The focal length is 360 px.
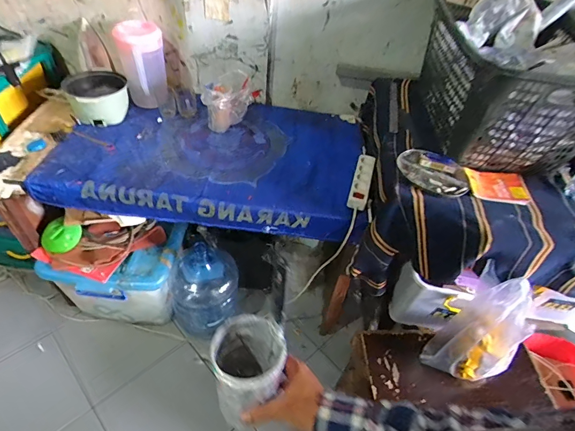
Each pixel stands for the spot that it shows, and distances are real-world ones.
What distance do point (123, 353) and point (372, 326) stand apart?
113.5 cm

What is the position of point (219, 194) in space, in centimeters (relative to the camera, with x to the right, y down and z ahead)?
(-21.5, -6.5, 115.7)

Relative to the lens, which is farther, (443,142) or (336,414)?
(443,142)

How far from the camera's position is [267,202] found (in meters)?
1.153

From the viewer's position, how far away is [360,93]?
1.505m

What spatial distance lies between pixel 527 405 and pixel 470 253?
497 millimetres

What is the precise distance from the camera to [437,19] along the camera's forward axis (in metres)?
1.228

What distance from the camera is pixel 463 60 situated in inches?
38.03

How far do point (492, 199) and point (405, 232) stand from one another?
254 millimetres

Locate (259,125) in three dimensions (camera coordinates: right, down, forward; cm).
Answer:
(-10.7, -35.0, 141.4)

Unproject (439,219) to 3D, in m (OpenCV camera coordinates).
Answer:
(0.420, 0.011, 1.005)

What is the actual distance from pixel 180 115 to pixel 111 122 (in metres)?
0.250

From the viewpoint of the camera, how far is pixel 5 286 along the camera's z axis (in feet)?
5.806

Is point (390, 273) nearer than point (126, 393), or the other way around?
point (390, 273)

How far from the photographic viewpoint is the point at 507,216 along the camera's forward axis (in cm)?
100.9

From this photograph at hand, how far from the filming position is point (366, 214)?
1.148 m

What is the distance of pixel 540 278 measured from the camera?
41.49 inches

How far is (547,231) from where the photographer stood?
1.024 meters

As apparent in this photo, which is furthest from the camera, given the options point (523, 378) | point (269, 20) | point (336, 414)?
point (269, 20)

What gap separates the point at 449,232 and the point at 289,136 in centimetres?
66.9

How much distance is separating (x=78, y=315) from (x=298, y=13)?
1.569 metres

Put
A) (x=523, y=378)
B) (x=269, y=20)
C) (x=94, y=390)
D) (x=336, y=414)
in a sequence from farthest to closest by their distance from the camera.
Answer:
(x=94, y=390)
(x=269, y=20)
(x=523, y=378)
(x=336, y=414)

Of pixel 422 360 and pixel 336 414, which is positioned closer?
pixel 336 414
